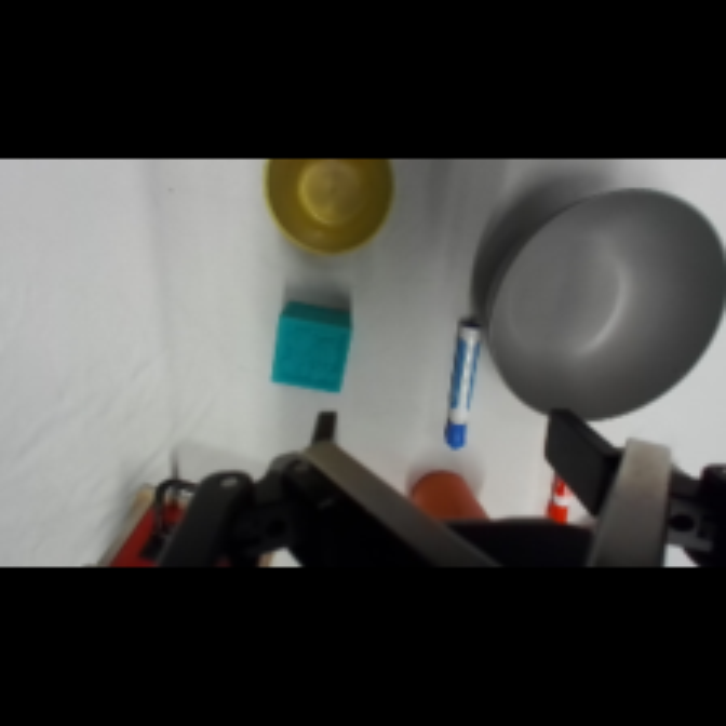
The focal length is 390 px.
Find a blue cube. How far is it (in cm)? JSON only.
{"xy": [312, 345], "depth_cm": 30.4}
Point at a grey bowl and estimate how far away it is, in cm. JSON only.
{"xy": [617, 296], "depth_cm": 34.4}
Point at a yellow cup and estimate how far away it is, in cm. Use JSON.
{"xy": [322, 205], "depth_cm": 31.0}
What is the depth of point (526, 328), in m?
0.351
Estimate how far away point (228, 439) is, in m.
0.384
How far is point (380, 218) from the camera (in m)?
0.257
